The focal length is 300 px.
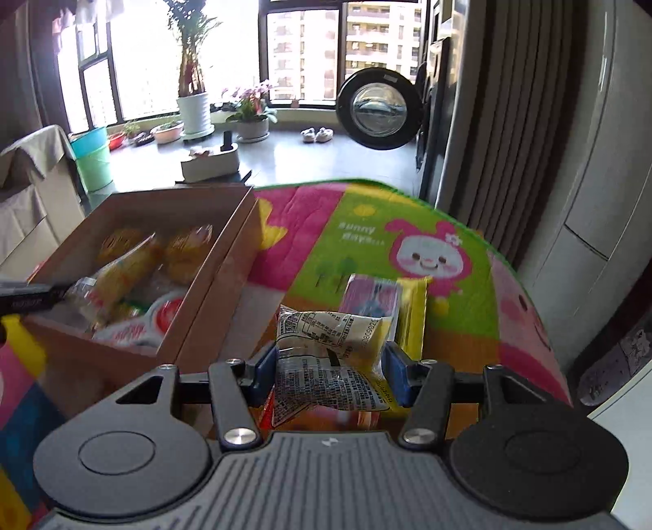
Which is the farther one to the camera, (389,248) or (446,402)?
(389,248)

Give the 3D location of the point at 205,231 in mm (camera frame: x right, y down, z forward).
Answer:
(-118, -41, 267)

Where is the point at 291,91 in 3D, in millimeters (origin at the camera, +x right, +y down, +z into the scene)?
(-333, -1605, 2297)

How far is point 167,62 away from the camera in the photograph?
85.10 inches

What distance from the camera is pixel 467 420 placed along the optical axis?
6.80 inches

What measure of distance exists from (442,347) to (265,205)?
0.912 ft

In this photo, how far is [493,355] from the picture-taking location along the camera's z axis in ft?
0.695

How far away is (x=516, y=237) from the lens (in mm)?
758

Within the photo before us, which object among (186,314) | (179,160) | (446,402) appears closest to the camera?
(446,402)

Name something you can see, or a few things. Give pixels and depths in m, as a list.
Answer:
- box (212, 285): 0.206 m
- mat (366, 228): 0.334 m

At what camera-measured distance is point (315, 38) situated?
1.924 m

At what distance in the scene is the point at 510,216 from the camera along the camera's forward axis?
728 millimetres

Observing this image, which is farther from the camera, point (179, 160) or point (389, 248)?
point (179, 160)

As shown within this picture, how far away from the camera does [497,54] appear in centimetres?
47.6

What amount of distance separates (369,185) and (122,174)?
2.328m

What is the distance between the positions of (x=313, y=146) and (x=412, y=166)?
72.3 cm

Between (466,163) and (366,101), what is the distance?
108.4 centimetres

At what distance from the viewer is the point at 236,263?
25.2 centimetres
